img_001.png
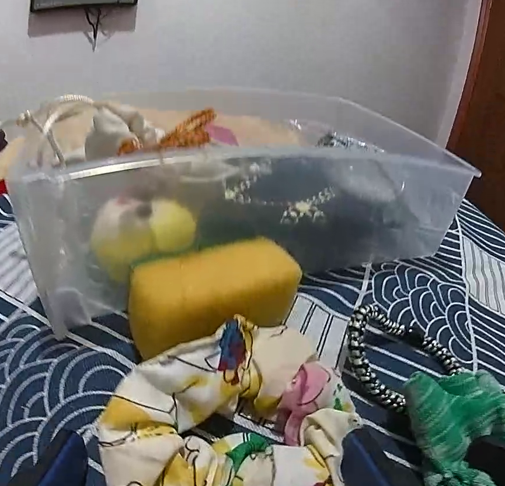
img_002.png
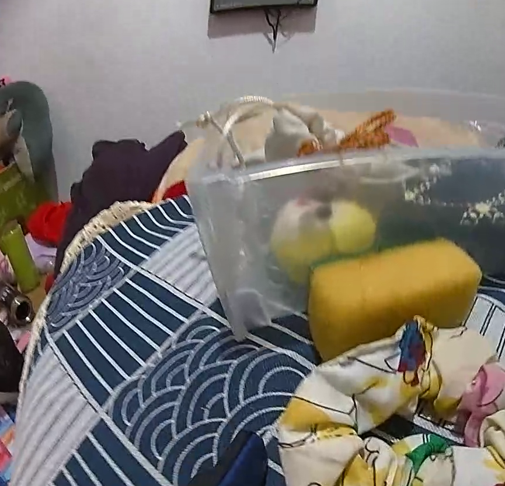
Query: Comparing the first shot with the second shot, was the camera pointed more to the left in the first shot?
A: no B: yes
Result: A
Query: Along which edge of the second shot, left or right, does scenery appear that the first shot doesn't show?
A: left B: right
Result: A
